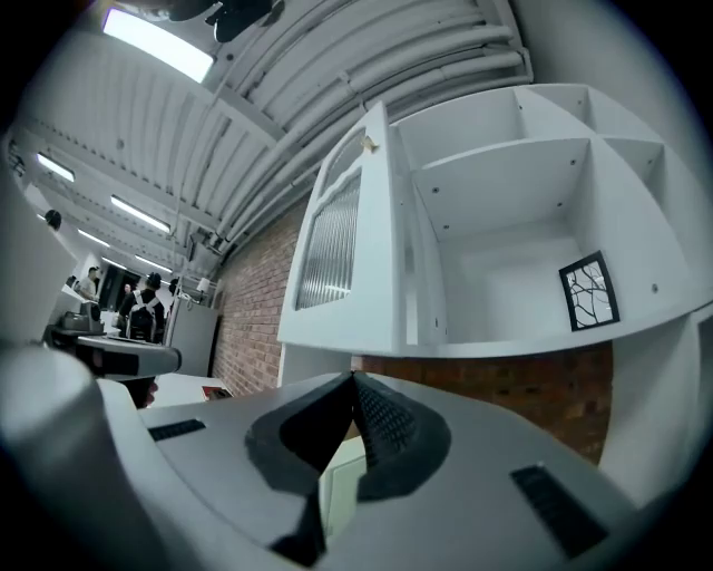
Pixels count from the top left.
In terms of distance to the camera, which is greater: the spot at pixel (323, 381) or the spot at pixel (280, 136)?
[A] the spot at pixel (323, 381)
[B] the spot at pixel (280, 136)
[B]
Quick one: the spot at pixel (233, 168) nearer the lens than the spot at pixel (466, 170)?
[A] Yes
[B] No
[B]
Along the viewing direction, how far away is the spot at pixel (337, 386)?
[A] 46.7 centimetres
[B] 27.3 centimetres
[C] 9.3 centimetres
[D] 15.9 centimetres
[C]
